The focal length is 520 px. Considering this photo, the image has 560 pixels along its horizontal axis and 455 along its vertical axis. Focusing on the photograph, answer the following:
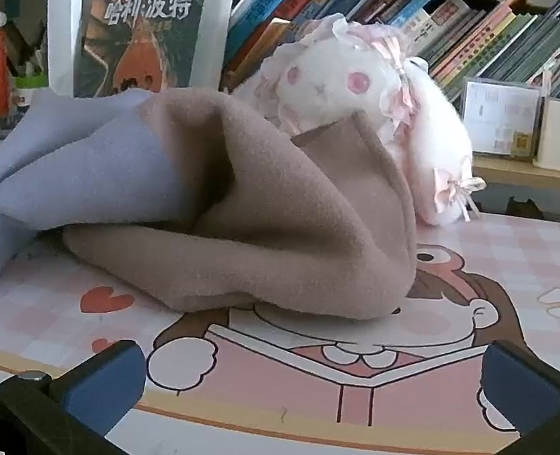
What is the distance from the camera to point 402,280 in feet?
0.920

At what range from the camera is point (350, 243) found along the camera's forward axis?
0.855ft

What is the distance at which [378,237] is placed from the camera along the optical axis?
303 millimetres

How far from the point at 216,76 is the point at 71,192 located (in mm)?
276

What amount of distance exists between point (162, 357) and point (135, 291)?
75 millimetres

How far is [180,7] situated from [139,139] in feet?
0.866

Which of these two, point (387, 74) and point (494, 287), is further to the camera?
point (387, 74)

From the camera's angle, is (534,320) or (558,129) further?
(558,129)

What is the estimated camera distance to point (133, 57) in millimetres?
509

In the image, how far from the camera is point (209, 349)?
0.264 m

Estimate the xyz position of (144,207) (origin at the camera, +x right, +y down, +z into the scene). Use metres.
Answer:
(-0.082, -0.012, 0.310)

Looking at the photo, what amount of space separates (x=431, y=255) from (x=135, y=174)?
223 millimetres

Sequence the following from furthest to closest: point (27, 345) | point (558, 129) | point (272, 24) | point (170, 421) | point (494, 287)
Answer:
point (272, 24), point (558, 129), point (494, 287), point (27, 345), point (170, 421)

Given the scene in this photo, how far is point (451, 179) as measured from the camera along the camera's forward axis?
0.418 metres

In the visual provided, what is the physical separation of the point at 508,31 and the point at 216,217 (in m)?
0.400

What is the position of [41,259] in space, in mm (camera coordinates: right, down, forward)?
(-174, 24, 354)

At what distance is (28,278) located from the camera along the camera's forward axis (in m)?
0.326

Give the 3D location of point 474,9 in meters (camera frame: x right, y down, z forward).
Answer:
(0.223, -0.253, 0.541)

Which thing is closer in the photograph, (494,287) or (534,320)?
(534,320)

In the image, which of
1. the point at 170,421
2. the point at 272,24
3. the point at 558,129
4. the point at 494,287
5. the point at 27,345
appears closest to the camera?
the point at 170,421

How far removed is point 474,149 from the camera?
1.731 feet

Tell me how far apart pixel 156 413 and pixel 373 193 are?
0.204 m

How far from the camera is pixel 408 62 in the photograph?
1.396ft
